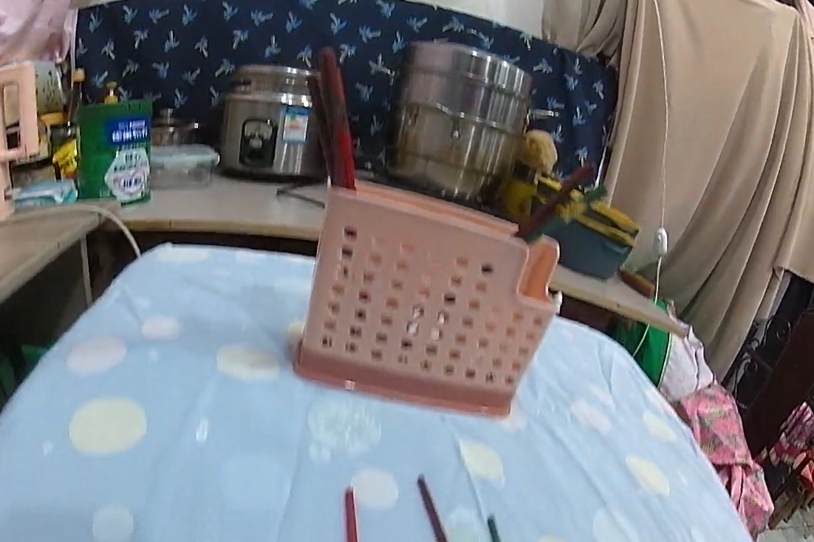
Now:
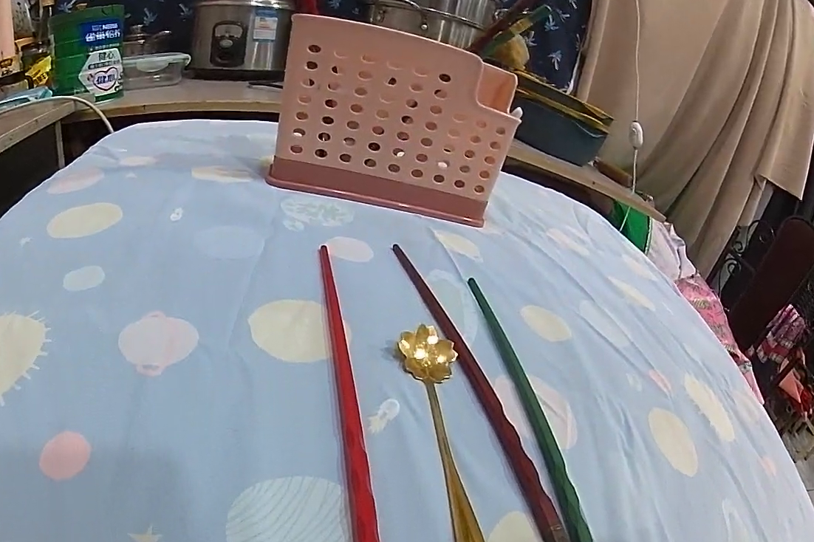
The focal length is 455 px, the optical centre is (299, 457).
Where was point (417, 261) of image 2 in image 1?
[440, 497]
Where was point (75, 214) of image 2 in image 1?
[98, 413]
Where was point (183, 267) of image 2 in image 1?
[211, 521]
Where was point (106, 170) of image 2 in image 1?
[128, 342]
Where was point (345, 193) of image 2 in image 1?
[372, 388]
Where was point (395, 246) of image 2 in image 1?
[420, 478]
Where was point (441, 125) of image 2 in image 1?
[477, 319]
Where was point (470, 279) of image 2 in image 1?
[490, 516]
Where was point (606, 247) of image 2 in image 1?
[628, 405]
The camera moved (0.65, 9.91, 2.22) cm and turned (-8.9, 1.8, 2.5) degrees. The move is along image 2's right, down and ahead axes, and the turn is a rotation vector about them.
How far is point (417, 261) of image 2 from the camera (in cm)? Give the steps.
In image 1: (440, 497)
Lens distortion: too large to triangulate
Estimated depth ≈ 25.6 cm
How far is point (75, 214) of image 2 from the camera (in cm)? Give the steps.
In image 1: (98, 413)
Lens distortion: too large to triangulate
Estimated depth ≈ 25.1 cm
